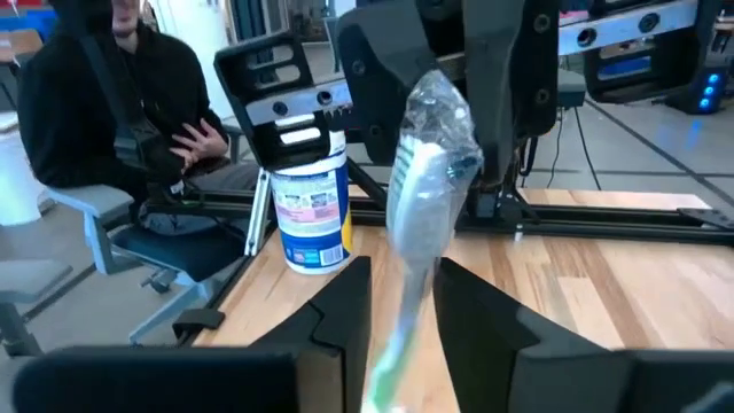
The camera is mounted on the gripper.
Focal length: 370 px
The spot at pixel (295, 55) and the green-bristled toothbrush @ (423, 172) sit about 105 millimetres from each other.
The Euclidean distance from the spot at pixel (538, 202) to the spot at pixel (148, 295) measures 1827 millimetres.
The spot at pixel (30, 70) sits 883 millimetres from the camera.
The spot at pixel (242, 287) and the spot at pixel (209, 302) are 48 millimetres apart.
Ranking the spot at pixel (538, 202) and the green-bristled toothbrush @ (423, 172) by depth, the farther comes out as the spot at pixel (538, 202).
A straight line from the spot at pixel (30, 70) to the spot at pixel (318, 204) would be 897 millimetres long.
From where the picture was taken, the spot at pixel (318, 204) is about 495 millimetres away.
